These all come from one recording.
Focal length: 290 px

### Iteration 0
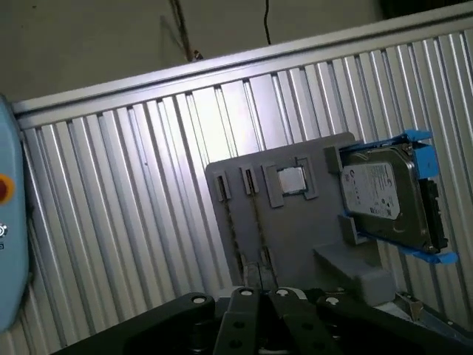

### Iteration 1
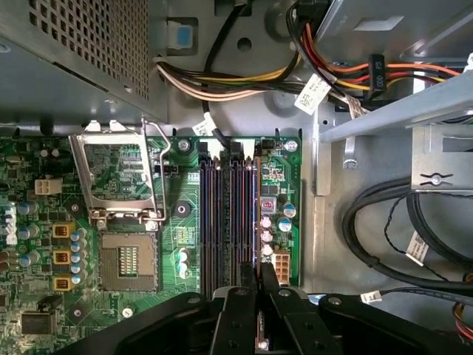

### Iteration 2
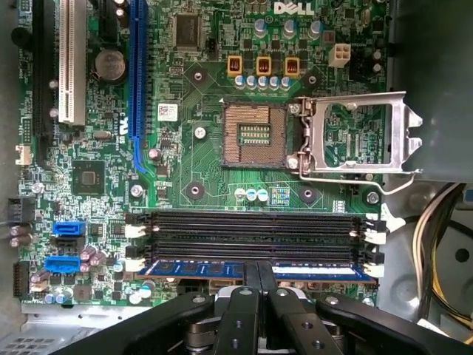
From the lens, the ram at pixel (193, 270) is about 18 cm away.
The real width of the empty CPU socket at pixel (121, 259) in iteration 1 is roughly 4 cm.
